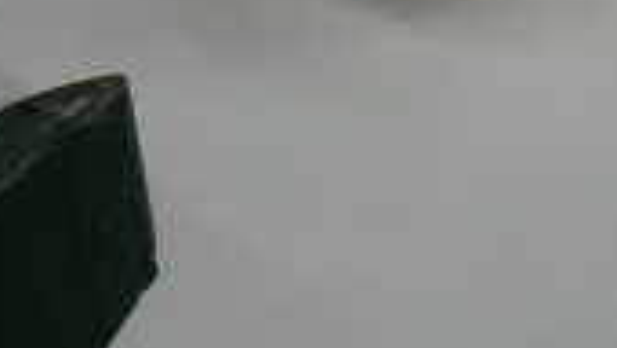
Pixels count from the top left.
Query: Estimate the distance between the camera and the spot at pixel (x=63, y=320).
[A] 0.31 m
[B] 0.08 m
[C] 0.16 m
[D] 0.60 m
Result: B
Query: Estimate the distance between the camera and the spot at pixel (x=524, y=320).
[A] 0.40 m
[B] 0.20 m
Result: B
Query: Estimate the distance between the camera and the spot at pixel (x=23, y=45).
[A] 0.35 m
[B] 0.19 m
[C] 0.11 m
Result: A
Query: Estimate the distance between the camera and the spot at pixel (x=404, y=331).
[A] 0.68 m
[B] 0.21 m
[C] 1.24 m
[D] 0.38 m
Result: B
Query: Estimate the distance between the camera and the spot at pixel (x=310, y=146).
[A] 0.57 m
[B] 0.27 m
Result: B
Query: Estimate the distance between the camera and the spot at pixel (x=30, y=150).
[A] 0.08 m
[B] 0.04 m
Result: A
